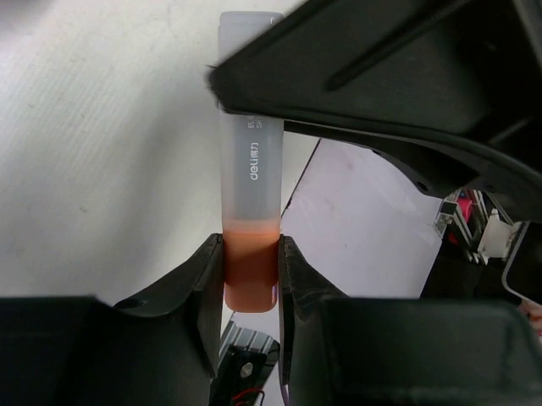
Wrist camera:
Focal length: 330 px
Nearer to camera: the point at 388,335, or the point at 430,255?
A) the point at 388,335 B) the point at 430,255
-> A)
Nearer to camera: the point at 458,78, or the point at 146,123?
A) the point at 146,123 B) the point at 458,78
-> B)
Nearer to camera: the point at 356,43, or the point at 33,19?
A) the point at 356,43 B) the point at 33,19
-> A)
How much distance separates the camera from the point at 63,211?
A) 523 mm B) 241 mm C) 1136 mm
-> B)
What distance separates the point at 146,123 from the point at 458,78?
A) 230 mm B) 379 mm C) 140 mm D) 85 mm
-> A)
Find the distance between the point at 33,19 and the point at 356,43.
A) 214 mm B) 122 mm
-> A)
